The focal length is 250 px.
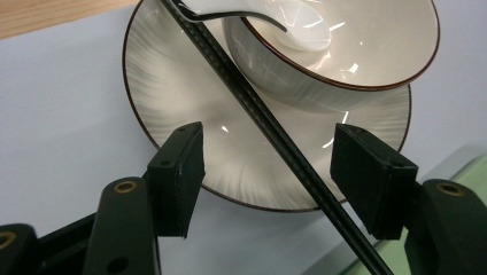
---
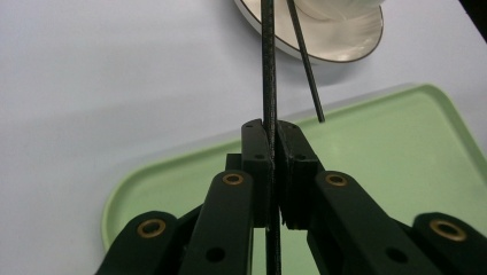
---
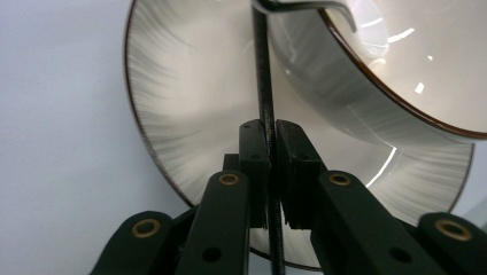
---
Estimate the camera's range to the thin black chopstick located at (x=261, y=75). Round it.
4 in

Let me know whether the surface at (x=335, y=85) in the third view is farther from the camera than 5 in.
no

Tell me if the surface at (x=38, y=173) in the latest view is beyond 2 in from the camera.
yes

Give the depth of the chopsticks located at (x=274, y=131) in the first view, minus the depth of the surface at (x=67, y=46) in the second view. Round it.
-2 in

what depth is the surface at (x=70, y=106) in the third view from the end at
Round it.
6 in

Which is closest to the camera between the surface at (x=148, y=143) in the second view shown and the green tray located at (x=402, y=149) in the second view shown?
the surface at (x=148, y=143) in the second view shown

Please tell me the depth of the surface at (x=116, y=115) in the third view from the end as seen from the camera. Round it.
6 in

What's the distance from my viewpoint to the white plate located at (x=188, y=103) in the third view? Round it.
5 in

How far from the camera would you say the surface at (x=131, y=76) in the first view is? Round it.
5 in

